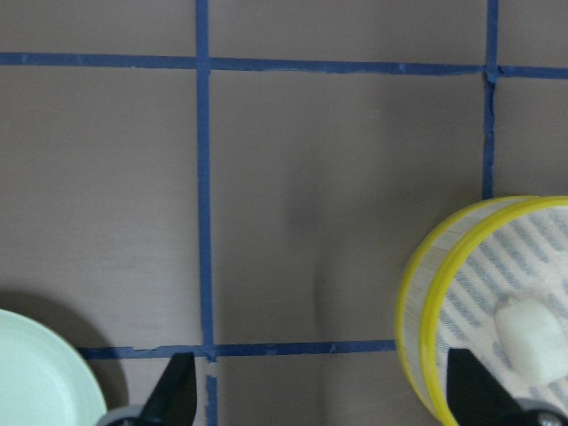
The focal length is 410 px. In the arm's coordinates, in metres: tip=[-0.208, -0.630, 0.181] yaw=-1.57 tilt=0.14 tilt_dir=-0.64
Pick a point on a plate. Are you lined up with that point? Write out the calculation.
Plate: pixel (48, 383)
Where the gripper would land: (283, 282)
Gap right in the image ≈ -0.196 m
Gap up in the image ≈ -0.078 m
Image right, in the arm's axes = (cos(yaw), sin(yaw)) = (cos(-1.57), sin(-1.57)) = (0.001, -1.000)
Image up, in the arm's axes = (-sin(yaw), cos(yaw)) = (1.000, 0.001)
Move = gap right * image right + gap up * image up = -0.196 * (0.001, -1.000) + (-0.078) * (1.000, 0.001) = (-0.078, 0.196) m
Goal = tip + move = (-0.208, -0.630) + (-0.078, 0.196) = (-0.286, -0.434) m
Distance to move = sqrt((-0.078)^2 + 0.196^2) = 0.211 m
Lined up (within 0.02 m)? 0.211 >= 0.02, so no
